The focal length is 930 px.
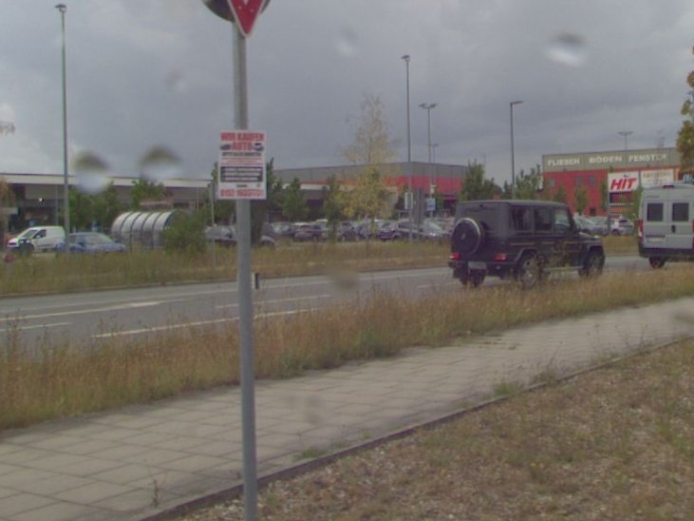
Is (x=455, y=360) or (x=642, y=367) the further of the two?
(x=455, y=360)

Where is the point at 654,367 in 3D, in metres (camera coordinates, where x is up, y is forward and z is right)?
(-0.93, 8.39, 2.80)

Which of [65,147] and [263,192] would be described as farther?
[263,192]

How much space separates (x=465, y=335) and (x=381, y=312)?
1.47 meters

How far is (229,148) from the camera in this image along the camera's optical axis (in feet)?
201

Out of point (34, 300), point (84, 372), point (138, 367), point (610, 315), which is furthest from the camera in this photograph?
point (34, 300)

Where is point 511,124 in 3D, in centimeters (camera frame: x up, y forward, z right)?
(649, 4543, 817)

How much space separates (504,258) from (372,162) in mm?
23118

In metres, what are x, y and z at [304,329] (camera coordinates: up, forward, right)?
(-0.80, 11.60, -0.50)

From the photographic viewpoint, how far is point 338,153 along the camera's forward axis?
1634 inches

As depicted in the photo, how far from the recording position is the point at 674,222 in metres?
26.8

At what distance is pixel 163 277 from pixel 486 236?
10087mm

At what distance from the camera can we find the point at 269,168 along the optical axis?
45.2m

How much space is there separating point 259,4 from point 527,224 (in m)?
17.3

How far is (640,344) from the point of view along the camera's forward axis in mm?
10170

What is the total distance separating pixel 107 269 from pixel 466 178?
3123 centimetres

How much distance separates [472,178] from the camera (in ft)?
178

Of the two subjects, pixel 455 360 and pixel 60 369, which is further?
pixel 455 360

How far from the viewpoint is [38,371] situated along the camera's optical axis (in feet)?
31.6

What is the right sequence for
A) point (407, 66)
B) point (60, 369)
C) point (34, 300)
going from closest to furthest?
point (60, 369) < point (34, 300) < point (407, 66)

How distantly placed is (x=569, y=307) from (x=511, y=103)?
3278cm

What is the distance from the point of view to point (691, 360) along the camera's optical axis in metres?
8.66

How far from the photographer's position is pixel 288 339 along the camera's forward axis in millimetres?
9585
